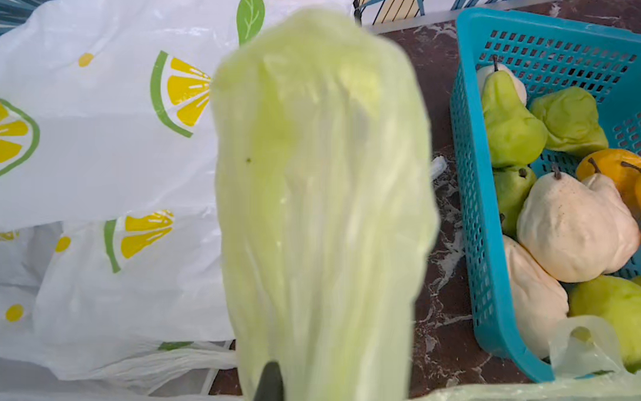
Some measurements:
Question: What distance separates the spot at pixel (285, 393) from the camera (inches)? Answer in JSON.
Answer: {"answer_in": 3.3}

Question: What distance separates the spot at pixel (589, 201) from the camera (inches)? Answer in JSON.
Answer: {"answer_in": 13.2}

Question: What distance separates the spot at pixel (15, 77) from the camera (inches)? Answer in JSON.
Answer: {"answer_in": 9.9}

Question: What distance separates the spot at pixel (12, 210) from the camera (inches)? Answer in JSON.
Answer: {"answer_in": 9.0}

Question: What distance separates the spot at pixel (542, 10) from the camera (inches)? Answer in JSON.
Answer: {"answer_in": 25.3}

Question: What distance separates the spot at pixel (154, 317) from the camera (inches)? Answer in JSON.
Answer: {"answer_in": 9.5}

